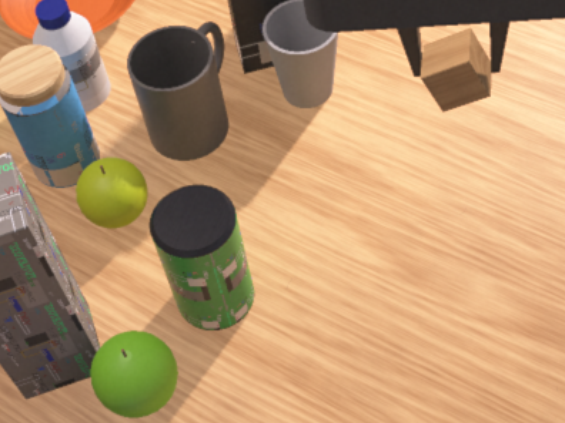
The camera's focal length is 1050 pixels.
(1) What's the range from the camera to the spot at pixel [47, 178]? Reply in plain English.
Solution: Around 94.2cm.
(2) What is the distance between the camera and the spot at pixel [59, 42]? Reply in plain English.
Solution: Maybe 93.9cm.
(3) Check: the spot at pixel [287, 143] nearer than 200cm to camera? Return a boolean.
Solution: True
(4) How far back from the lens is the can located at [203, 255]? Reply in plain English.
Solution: Roughly 76.1cm.
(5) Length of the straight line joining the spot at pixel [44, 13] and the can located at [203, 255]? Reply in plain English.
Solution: The distance is about 30.8cm.
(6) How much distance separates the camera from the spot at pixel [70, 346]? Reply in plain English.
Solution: Roughly 79.7cm from the viewpoint.
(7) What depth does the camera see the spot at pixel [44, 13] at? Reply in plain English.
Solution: The depth is 92.8cm.
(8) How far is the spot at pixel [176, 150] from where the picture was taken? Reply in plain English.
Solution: Its depth is about 95.0cm.
